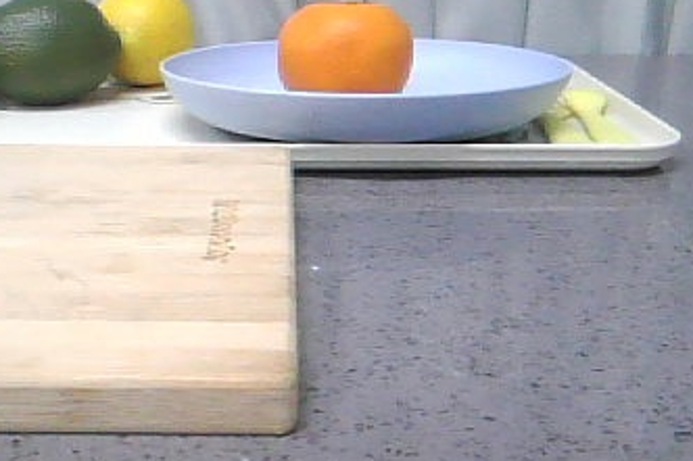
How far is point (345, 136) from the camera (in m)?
0.480
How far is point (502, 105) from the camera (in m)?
0.483
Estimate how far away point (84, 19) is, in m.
0.601
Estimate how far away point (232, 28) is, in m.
0.853
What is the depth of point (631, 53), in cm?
83.7
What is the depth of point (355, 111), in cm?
46.9
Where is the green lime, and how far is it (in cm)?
(53, 46), 59.0 cm
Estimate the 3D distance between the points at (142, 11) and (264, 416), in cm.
44.6
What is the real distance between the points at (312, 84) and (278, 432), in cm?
31.4
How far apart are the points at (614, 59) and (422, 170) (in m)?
0.430
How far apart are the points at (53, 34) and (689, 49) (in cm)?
52.1
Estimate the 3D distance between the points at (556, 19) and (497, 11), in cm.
4.8
